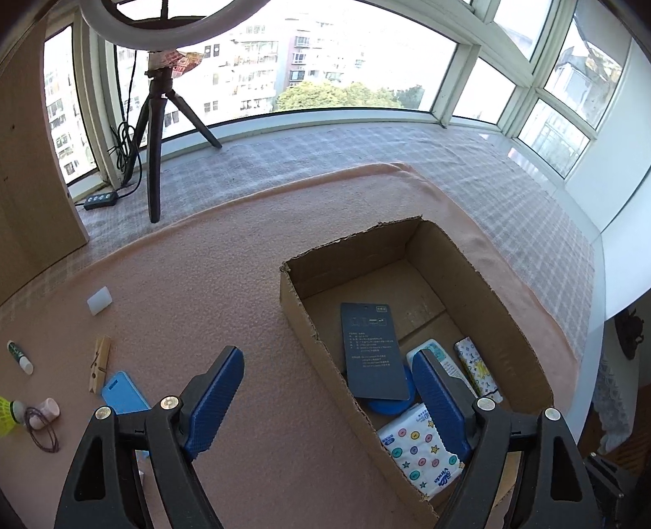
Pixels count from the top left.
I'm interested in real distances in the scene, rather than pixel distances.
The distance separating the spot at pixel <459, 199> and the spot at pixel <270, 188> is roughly 33.8 cm.
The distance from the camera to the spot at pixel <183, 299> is 22.4 cm.
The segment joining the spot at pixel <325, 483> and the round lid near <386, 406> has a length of 8.2 cm.
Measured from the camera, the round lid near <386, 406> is 18.0 cm away.
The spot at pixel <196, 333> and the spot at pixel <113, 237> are 19.5 cm apart.
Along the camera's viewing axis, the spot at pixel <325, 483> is 15.0 cm out.
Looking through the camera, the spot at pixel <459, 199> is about 42.8 cm away.
